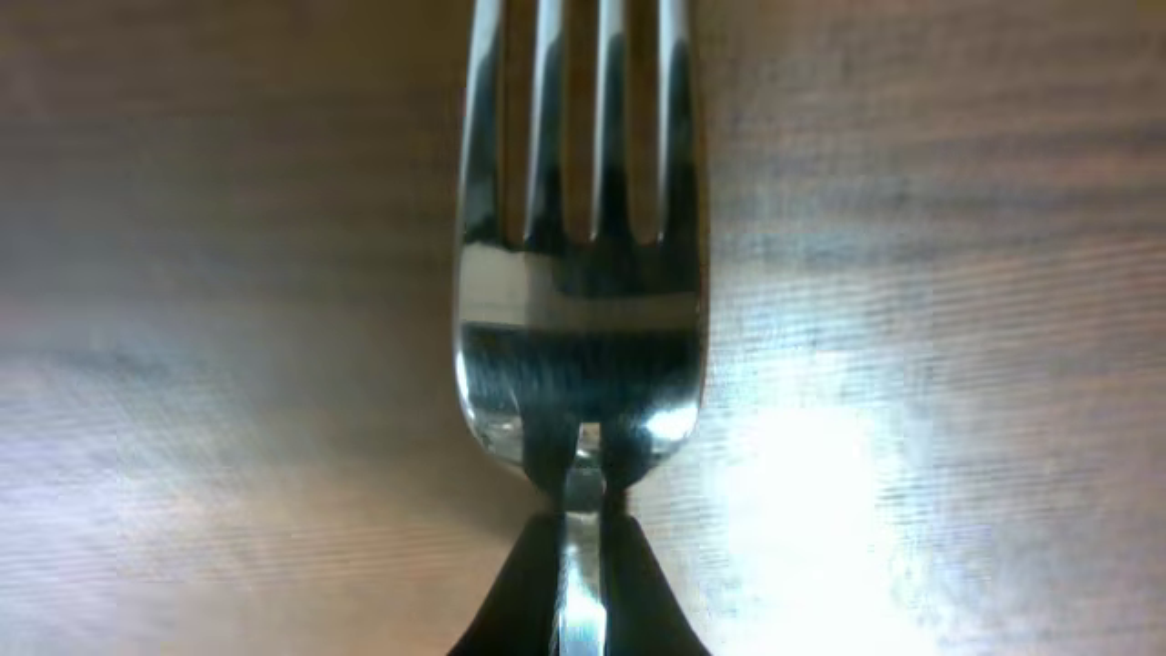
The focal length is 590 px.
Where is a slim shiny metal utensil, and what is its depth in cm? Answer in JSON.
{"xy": [576, 308], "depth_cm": 7.3}
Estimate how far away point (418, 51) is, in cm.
7.0
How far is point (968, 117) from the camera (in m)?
0.070
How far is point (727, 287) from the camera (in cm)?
8.1
